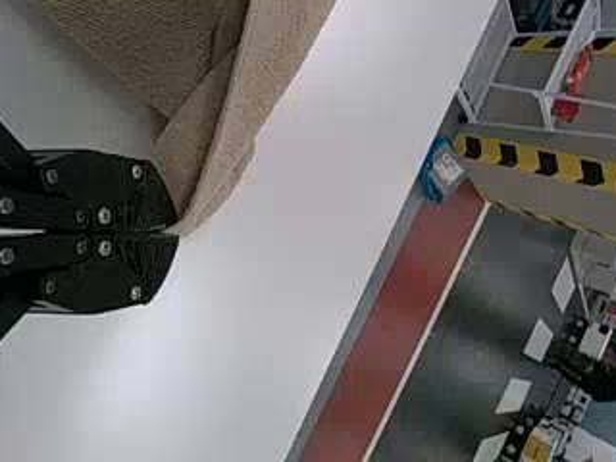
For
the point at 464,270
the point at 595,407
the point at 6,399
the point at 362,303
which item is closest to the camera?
the point at 6,399

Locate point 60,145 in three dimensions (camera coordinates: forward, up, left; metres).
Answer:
(0.229, 0.047, 0.135)

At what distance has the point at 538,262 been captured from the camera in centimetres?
462.3

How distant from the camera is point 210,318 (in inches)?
13.74

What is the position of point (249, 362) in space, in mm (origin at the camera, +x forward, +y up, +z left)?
(401, -126, 56)

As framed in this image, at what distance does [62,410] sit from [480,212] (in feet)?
9.728

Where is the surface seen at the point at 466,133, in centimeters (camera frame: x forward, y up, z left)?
(219.0, 51.7, -84.5)

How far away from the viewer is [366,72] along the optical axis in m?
0.388

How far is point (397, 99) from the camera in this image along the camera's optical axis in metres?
0.435

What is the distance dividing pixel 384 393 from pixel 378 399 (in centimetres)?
6.7

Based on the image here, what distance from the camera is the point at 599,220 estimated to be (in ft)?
7.115

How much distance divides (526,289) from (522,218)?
131.5cm

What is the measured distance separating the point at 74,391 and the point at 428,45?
0.450 meters

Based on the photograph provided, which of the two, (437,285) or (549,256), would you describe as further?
(549,256)

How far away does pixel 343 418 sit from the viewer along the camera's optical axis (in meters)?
2.412

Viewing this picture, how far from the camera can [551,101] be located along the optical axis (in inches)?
68.63

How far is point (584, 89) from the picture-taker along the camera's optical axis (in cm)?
193.0

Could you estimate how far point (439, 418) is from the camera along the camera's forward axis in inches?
150.70

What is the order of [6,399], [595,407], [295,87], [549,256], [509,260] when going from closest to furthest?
1. [6,399]
2. [295,87]
3. [509,260]
4. [549,256]
5. [595,407]

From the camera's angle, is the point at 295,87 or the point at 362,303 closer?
the point at 295,87

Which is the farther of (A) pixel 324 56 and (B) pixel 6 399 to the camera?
(A) pixel 324 56

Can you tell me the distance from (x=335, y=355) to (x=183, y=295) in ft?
6.217

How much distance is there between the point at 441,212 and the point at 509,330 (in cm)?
296.8
